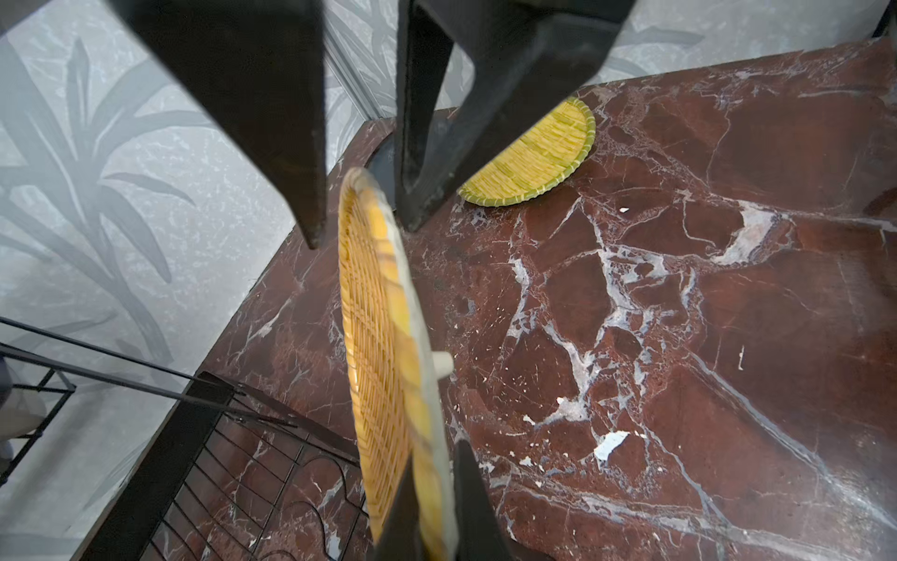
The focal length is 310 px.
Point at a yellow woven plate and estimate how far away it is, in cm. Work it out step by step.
Location: (540, 160)
Endpoints: (484, 205), (593, 115)
Size in the image = sqrt((593 - 484)^2 + (205 - 115)^2) = 141 px
True size: about 15.7 cm
Distance = focal length * true size / size in the image = 310 * 15.7 / 141 = 34.5 cm
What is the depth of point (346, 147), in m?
0.64
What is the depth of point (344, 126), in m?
0.67
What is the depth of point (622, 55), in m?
0.43
